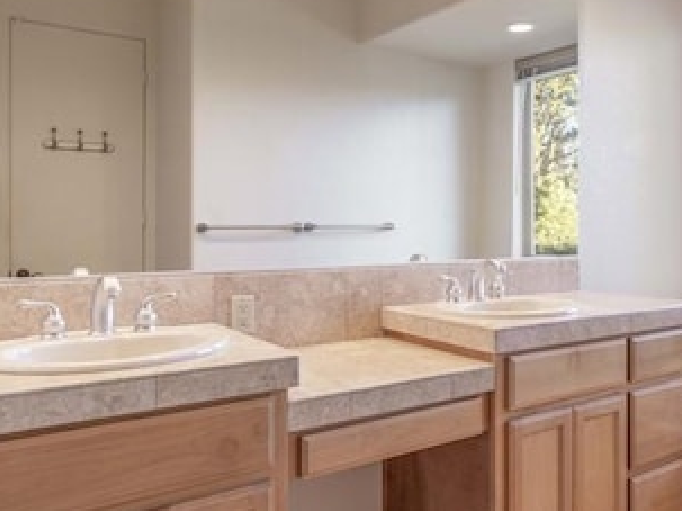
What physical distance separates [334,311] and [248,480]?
2.72 feet

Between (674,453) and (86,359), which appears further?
(674,453)

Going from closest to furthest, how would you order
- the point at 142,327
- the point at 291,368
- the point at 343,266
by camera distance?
1. the point at 291,368
2. the point at 142,327
3. the point at 343,266

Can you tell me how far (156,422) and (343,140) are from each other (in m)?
1.24

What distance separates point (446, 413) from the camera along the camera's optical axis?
68.1 inches

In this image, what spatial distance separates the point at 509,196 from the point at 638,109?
0.88 metres

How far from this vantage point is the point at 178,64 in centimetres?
191

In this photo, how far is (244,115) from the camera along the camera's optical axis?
203 cm

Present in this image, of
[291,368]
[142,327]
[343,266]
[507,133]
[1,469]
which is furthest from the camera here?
[507,133]

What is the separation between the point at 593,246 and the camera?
277 cm

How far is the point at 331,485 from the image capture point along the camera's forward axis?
219 centimetres

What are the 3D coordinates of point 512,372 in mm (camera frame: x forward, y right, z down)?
(1820, 491, 331)

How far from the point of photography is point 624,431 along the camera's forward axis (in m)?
2.10

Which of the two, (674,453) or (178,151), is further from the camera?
(674,453)

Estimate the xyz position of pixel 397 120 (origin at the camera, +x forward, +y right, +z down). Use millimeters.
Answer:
(2322, 210, -493)

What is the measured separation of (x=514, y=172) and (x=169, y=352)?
5.35 feet

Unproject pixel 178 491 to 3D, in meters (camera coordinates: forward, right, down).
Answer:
(1.29, -0.31, 0.45)

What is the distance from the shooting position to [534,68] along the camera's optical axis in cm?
259

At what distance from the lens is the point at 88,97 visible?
1800 mm

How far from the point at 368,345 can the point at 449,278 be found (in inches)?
18.0

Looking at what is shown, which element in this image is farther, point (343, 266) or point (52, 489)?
point (343, 266)

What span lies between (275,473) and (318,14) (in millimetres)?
1469

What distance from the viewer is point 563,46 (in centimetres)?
262
